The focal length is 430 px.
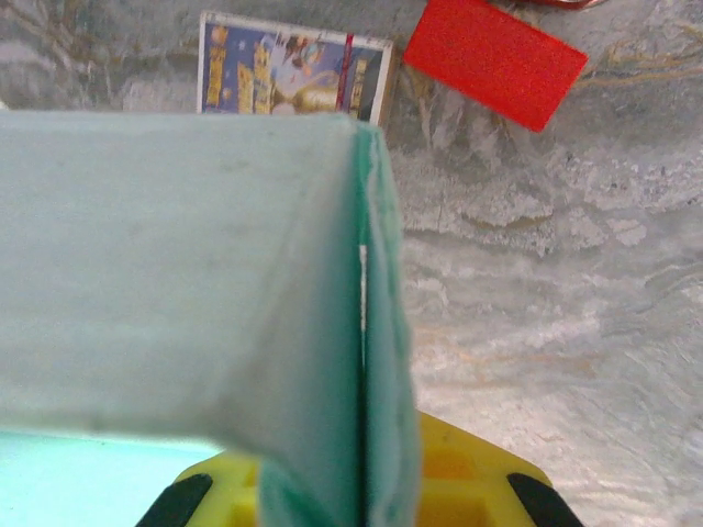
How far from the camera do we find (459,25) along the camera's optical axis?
0.501ft

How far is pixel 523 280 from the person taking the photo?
20.8 cm

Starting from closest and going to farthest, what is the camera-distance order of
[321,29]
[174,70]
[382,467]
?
[382,467] < [321,29] < [174,70]

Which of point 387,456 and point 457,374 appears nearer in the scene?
point 387,456

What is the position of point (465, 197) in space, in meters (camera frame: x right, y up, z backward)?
(0.053, 0.032, -0.202)

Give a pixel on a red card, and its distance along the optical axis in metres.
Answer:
(493, 60), 0.154 metres

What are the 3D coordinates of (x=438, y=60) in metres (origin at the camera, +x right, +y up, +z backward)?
(0.032, 0.076, -0.159)

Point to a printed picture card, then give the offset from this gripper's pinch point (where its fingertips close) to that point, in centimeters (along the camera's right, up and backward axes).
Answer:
(290, 78), offset (-2.8, 11.6, -9.3)

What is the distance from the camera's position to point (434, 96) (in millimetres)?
191

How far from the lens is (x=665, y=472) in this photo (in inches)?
8.76

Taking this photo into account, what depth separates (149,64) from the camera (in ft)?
0.721

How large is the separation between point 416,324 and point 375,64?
13.0 cm

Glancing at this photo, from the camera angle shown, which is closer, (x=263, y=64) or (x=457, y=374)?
(x=263, y=64)

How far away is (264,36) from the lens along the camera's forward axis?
0.183 m

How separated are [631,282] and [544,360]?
0.183ft

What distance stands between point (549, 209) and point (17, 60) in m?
0.295

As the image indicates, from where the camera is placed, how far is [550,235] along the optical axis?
19.8cm

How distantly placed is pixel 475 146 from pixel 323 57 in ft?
0.252

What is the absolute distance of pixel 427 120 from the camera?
0.195 m
